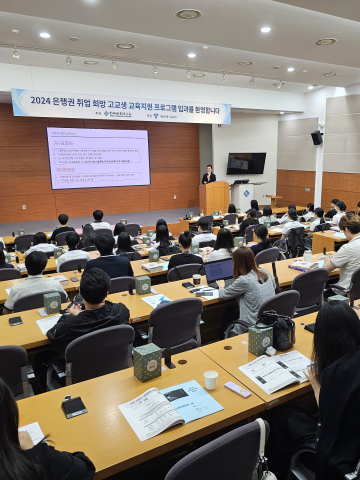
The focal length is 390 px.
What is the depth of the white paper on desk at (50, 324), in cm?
318.9
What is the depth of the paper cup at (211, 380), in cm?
217.2
